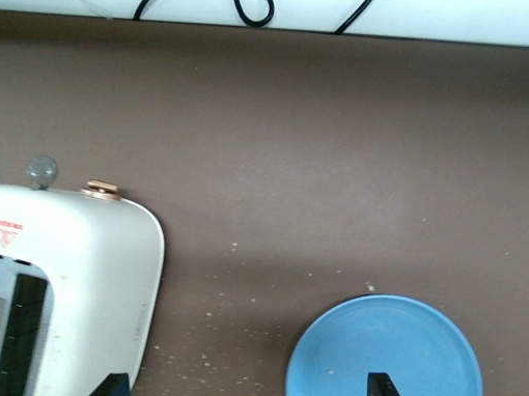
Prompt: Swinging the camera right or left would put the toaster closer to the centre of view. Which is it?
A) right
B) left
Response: B

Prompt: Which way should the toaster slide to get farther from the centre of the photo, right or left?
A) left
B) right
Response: A

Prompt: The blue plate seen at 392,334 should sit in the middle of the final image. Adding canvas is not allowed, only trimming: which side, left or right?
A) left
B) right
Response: A

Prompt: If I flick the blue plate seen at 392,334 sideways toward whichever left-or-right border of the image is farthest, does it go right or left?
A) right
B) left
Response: B

